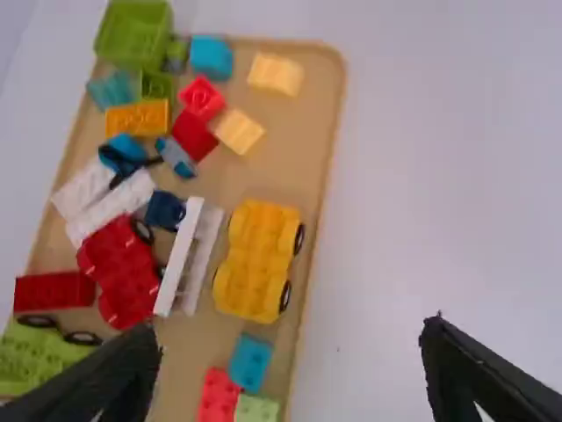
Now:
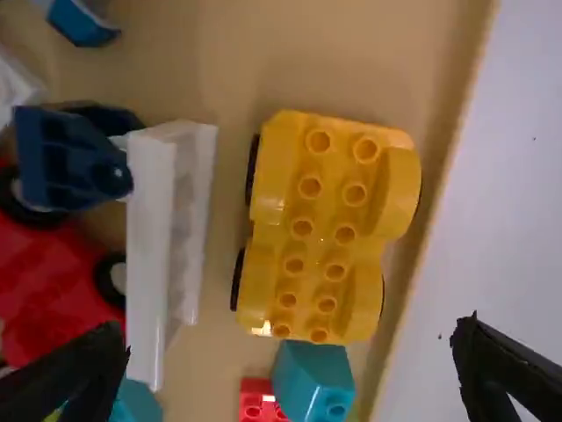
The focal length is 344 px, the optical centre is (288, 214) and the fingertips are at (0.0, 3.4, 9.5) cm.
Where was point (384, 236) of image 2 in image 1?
[283, 255]
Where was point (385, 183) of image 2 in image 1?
[283, 227]
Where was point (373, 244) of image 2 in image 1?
[280, 260]
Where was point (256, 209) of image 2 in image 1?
[230, 236]
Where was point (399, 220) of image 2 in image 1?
[287, 244]
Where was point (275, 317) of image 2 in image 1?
[233, 297]
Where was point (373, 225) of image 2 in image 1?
[277, 248]
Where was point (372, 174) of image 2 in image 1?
[279, 224]
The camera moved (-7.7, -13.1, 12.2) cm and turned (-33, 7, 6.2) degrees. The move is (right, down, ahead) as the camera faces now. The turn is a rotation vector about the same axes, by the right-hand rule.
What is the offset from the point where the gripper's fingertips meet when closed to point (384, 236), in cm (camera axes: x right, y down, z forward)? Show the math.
Match in image 1: (283, 255)
Lens distortion: small
Without the rotation = (283, 255) rotated by (33, -7, -6.2) degrees = (230, 47)
Parallax in y = 47 − 236 = -189 px
Pixels from centre = 47 − 214 = -167 px
Depth = (focal length × move down − pixels from centre × move ahead) ÷ parallax = (344 × (-13.1) − (-167) × 12.2) ÷ (-189) = (-4506.4 − (-2037.4)) ÷ (-189) = -2469 ÷ (-189) = 13.1 cm
Right of the camera = (x − centre x) × depth ÷ focal length = (384 − 288) × 13.1 ÷ 344 = 3.7 cm
Down from the camera = (y − centre y) × depth ÷ focal length = (236 − 214) × 13.1 ÷ 344 = 0.8 cm
Offset = (right, down, depth) − fingertips = (3.7, 0.8, 13.1) − (0.0, 3.4, 9.5) = (3.7, -2.6, 3.6) cm
Between the fingers? no
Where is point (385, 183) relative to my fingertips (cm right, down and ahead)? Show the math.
Match in image 1: (283, 227)
Lens distortion: small
Without the rotation = (283, 227) rotated by (33, -7, -6.2) degrees = (225, 11)
Parallax in y = 11 − 183 = -172 px
Pixels from centre = 11 − 214 = -203 px
Depth = (focal length × move down − pixels from centre × move ahead) ÷ parallax = (344 × (-13.1) − (-203) × 12.2) ÷ (-172) = (-4506.4 − (-2476.6)) ÷ (-172) = -2029.8 ÷ (-172) = 11.8 cm
Right of the camera = (x − centre x) × depth ÷ focal length = (385 − 288) × 11.8 ÷ 344 = 3.3 cm
Down from the camera = (y − centre y) × depth ÷ focal length = (183 − 214) × 11.8 ÷ 344 = -1.1 cm
Offset = (right, down, depth) − fingertips = (3.3, -1.1, 11.8) − (0.0, 3.4, 9.5) = (3.3, -4.5, 2.3) cm
Between the fingers? no
